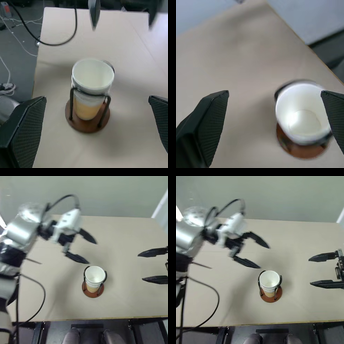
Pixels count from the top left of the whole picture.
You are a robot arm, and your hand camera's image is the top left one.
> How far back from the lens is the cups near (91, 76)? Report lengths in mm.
Roughly 259 millimeters
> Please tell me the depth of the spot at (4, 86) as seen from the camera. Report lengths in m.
Roughly 1.272 meters
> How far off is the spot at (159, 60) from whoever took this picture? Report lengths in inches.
Roughly 18.9 inches
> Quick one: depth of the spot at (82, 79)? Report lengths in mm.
Roughly 254 millimeters
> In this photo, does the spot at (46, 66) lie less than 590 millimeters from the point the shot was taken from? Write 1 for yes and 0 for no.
1
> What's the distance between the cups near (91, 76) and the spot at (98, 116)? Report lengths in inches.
Roughly 4.2 inches
